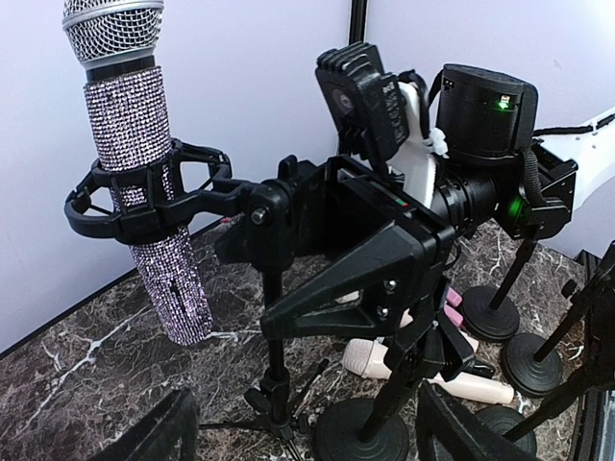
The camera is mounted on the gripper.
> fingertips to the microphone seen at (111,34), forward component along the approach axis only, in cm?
about 6.8 centimetres
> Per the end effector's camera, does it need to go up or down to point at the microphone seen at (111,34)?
up
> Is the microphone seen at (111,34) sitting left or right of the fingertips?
left
